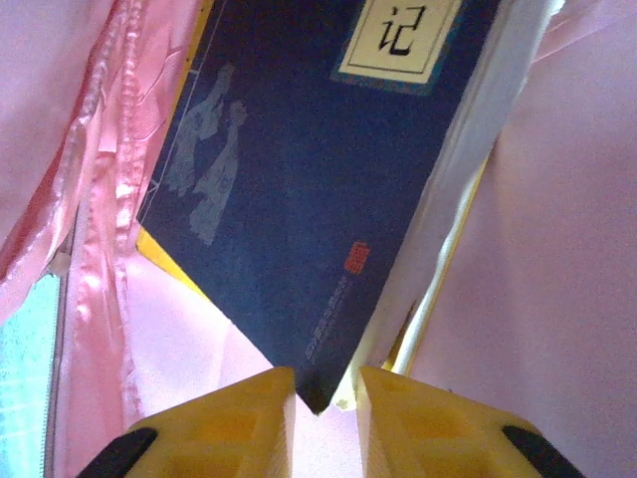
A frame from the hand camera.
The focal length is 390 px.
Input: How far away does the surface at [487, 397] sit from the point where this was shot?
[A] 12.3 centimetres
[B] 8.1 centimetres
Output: [A]
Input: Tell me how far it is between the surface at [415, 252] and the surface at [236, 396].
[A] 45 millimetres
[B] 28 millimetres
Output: [A]
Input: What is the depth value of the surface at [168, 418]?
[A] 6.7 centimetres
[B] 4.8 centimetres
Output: [A]
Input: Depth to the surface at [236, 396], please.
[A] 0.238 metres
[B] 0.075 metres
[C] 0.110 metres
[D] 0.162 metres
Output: [B]
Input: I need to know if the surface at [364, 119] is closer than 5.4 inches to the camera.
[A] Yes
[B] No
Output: [A]
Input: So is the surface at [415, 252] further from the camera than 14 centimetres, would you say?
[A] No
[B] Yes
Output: [A]
